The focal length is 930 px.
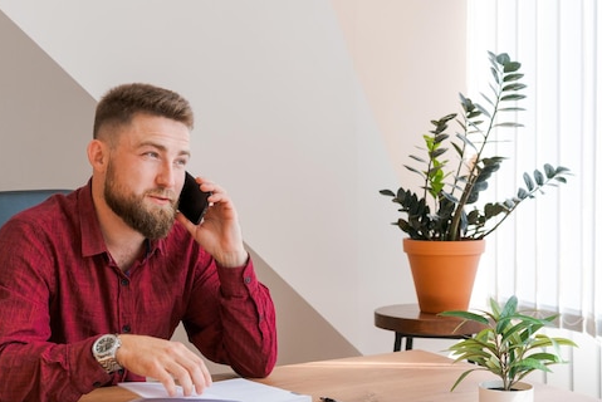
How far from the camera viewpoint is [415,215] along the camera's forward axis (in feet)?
10.7

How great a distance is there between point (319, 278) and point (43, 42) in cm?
146

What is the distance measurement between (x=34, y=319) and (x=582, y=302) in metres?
2.09

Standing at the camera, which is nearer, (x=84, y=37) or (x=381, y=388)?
(x=381, y=388)

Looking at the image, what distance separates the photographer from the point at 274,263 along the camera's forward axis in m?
3.79

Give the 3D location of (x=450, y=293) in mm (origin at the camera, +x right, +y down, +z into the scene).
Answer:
(512, 317, 3202)

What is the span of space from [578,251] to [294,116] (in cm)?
123

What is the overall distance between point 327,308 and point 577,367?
3.40 feet

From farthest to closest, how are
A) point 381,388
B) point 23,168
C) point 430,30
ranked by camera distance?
point 430,30 > point 23,168 > point 381,388

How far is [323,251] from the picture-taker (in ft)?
12.8

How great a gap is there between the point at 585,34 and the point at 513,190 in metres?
0.67

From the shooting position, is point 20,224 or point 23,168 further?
point 23,168

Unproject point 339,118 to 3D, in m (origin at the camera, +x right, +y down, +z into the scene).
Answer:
(0.16, -0.34, 3.90)

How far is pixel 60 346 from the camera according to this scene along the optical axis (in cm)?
186

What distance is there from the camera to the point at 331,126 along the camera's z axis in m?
3.88

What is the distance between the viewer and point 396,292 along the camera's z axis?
405cm

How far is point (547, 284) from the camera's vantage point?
3.50 m

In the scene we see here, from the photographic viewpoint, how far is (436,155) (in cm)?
330

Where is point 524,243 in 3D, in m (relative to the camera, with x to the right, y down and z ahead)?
(0.86, 0.16, 3.60)

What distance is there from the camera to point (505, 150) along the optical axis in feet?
12.0

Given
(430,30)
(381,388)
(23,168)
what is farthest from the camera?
(430,30)

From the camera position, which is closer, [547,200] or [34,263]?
[34,263]

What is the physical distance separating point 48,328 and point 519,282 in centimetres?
215
